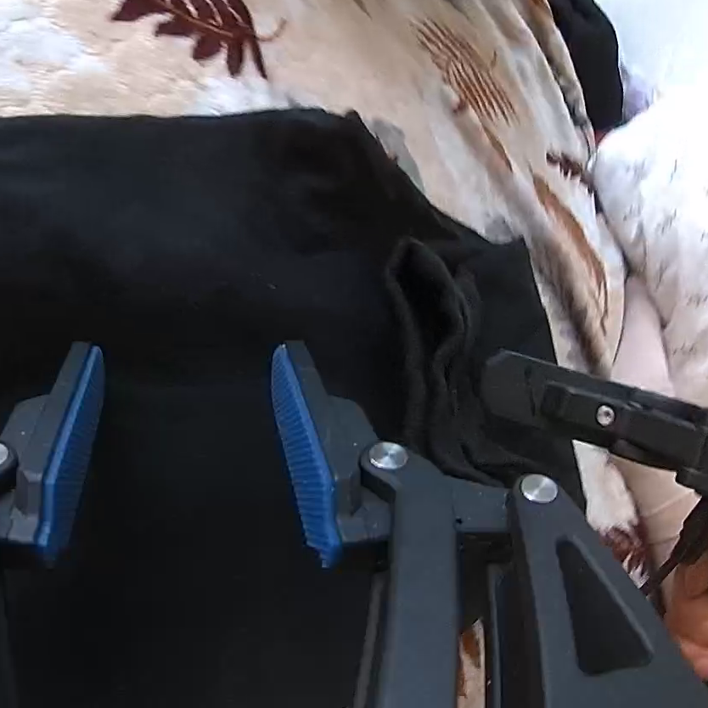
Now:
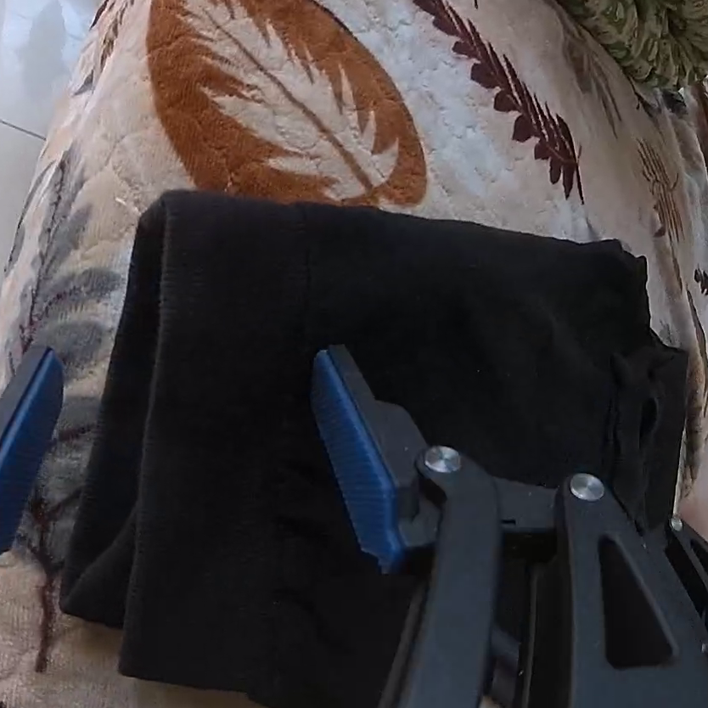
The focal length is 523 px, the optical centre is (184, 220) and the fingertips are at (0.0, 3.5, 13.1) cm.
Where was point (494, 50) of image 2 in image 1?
out of view
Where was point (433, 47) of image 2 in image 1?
out of view
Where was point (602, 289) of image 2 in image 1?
[293, 171]
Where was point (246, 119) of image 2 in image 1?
out of view
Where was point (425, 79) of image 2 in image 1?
out of view
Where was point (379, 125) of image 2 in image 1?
out of view
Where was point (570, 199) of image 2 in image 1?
[242, 76]
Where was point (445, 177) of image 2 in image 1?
out of view
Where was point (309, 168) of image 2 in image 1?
out of view
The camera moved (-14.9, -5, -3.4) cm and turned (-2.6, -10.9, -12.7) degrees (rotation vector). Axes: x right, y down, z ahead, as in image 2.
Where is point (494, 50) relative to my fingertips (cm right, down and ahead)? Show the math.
In image 1: out of view, so can't triangulate
Depth by eye ~ 26.1 cm
Right of the camera ~ 18.6 cm
Down from the camera ~ -10.2 cm
From the fingertips = (right, down, depth) - fingertips = (18.6, -10.2, 26.1) - (0.0, 3.5, 13.1) = (18.6, -13.7, 13.0) cm
Between the fingers? no
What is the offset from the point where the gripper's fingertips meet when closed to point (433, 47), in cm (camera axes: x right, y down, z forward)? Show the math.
In image 1: out of view, so can't triangulate
Depth by eye ~ 23.6 cm
Right of the camera ~ 12.8 cm
Down from the camera ~ -8.9 cm
From the fingertips = (right, down, depth) - fingertips = (12.8, -8.9, 23.6) - (0.0, 3.5, 13.1) = (12.8, -12.4, 10.5) cm
Between the fingers? no
